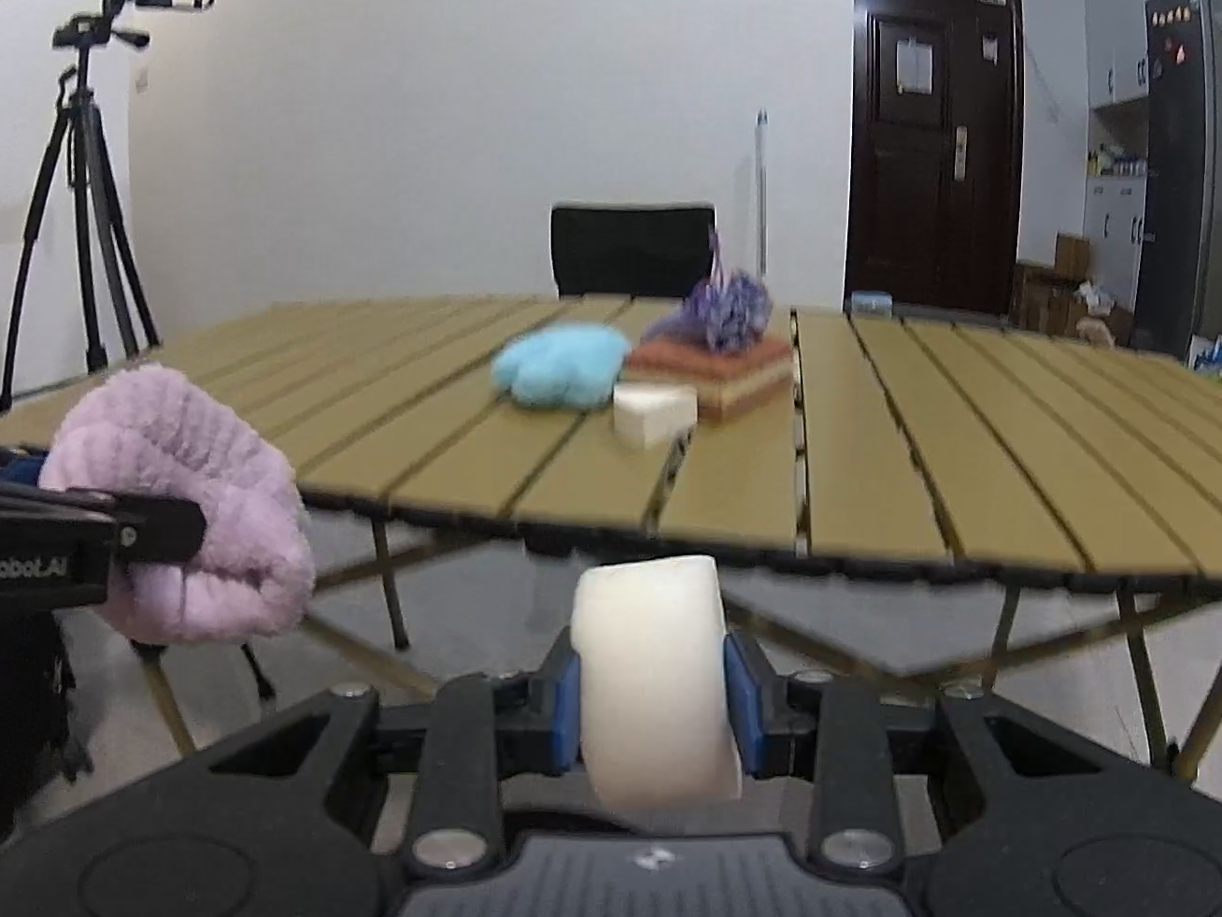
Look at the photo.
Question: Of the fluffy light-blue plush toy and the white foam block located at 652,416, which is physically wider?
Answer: The fluffy light-blue plush toy.

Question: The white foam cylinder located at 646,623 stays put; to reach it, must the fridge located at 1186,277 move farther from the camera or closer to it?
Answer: Closer.

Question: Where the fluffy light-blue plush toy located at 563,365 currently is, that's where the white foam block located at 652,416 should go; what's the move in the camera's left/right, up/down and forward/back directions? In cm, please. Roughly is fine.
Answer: 5 centimeters to the left / 3 centimeters up / 5 centimeters forward.

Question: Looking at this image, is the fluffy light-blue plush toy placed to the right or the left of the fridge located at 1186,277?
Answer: Left.

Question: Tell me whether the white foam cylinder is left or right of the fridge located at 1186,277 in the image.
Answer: Left.

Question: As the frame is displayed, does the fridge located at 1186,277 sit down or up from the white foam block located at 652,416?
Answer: Up.

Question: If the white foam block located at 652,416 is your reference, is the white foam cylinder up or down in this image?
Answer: Down.

